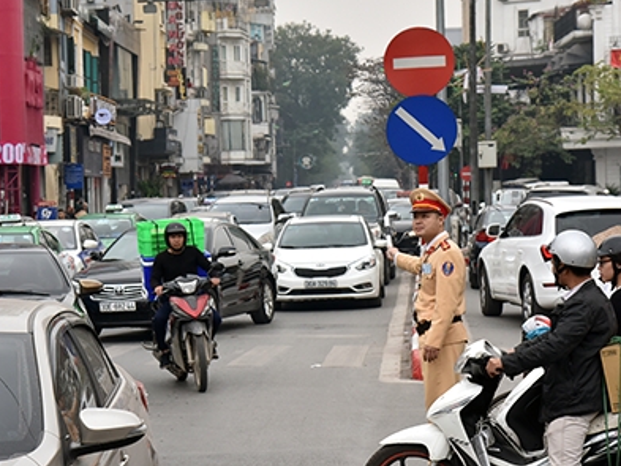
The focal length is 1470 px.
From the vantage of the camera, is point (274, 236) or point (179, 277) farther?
point (274, 236)

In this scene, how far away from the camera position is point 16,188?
4566 cm

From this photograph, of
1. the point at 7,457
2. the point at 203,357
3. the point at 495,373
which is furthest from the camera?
the point at 203,357

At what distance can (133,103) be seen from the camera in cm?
6692

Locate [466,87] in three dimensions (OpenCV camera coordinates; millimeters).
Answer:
(5606, -5209, 52736)

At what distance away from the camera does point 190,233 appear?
17407 mm

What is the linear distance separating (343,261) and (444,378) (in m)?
15.2

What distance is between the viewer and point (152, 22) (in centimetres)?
7630

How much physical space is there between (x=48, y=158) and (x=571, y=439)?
44589mm

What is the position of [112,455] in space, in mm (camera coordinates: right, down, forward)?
(-744, 839, 5509)

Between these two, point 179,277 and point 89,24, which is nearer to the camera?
point 179,277

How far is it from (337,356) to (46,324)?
11334 mm

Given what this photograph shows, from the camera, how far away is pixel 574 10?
78584 mm

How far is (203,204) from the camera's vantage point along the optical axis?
43.9 meters

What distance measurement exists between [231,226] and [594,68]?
50473mm

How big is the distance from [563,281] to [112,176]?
60.9m

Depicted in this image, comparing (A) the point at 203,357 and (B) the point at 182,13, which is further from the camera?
(B) the point at 182,13

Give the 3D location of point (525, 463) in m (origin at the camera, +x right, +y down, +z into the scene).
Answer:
(1.04, 1.11, 7.07)

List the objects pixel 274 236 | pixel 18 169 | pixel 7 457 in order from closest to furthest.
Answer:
pixel 7 457 < pixel 274 236 < pixel 18 169

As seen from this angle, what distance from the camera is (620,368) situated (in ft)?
22.7

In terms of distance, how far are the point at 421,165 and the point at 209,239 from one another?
8.52 m

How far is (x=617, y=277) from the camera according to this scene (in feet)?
25.4

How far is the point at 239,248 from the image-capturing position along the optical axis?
2166 centimetres
